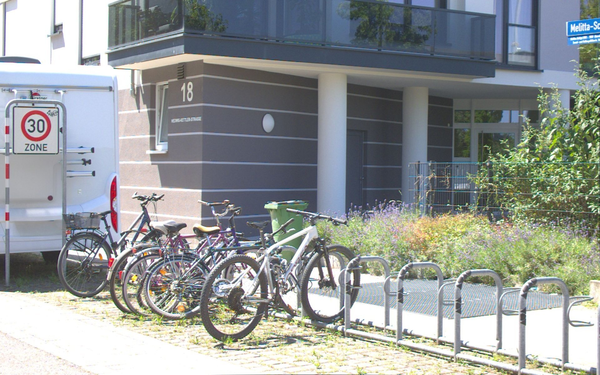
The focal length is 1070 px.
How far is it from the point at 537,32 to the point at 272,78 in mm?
6728

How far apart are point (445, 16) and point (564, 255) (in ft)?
36.4

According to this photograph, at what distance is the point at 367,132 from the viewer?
23.6 meters

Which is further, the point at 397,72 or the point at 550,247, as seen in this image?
the point at 397,72

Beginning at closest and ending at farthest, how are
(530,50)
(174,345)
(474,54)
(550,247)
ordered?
1. (174,345)
2. (550,247)
3. (474,54)
4. (530,50)

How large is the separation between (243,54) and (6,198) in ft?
21.1

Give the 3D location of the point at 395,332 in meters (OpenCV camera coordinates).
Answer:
(0.82, 1.25, 9.06)

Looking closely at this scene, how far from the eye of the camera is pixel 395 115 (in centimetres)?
2437

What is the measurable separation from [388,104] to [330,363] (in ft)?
54.6

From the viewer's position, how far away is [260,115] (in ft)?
66.0

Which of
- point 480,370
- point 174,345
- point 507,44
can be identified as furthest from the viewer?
point 507,44

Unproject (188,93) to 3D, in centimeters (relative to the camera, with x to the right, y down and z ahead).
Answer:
(-201, -166, 1972)

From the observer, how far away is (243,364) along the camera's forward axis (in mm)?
7883

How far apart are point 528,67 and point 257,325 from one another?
50.1 ft

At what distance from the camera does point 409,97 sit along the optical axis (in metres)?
24.9

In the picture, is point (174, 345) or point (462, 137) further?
point (462, 137)

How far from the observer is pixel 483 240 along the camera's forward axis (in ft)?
43.9

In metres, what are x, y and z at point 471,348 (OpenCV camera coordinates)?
(1.36, 1.29, 8.40)

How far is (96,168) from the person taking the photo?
13849 mm

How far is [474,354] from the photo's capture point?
7835 millimetres

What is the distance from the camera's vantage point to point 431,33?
22028mm

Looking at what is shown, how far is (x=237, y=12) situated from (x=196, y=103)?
6.10 feet

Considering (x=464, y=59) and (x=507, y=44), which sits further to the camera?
(x=507, y=44)
